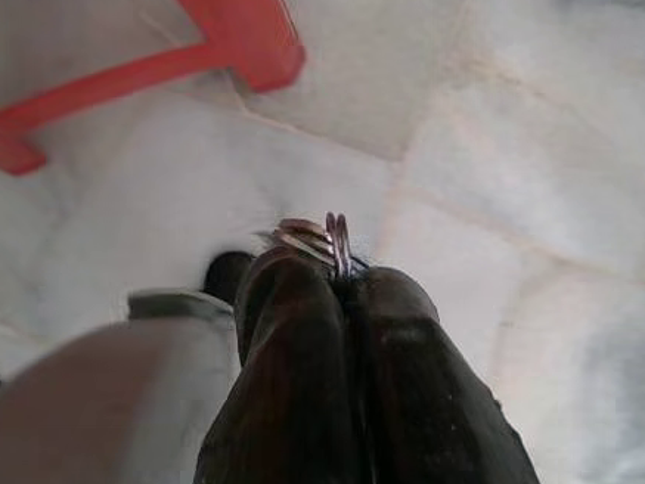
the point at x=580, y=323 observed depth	25 inches.
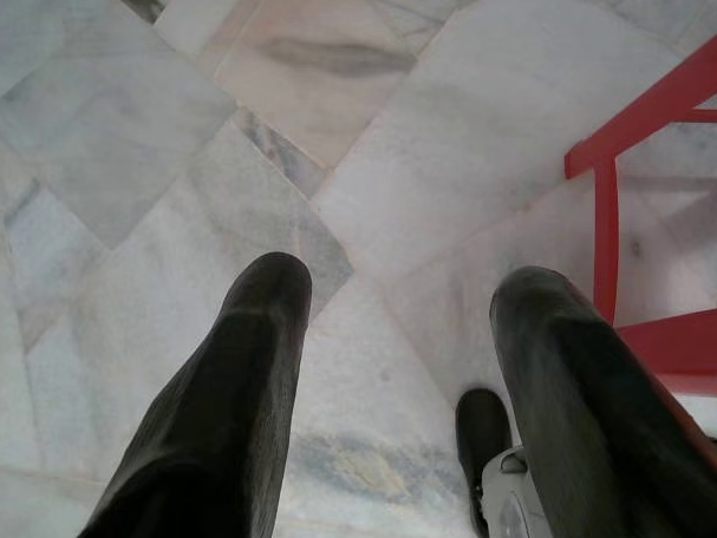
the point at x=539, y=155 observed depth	27 inches.
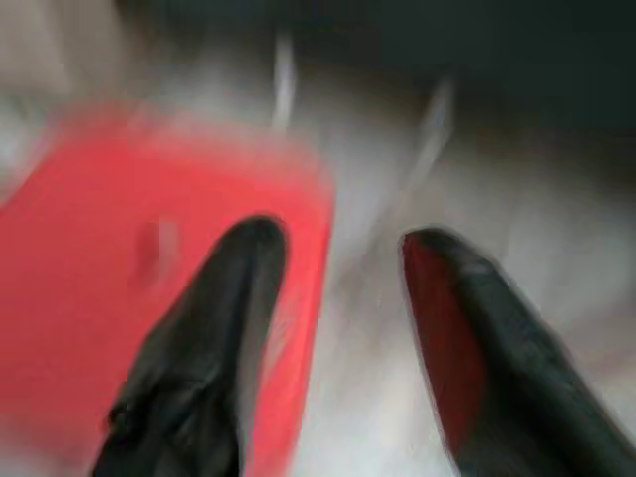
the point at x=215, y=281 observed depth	3 inches.
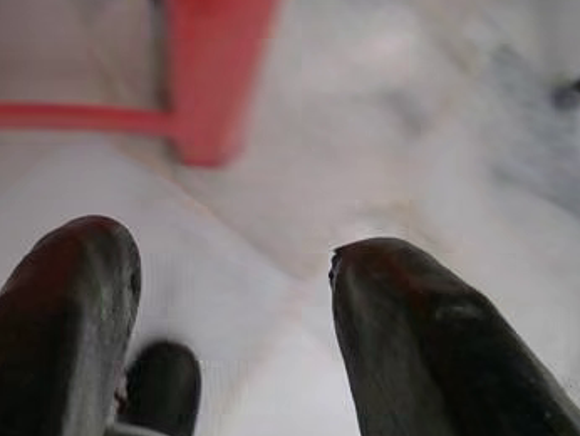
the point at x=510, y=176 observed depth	28 inches.
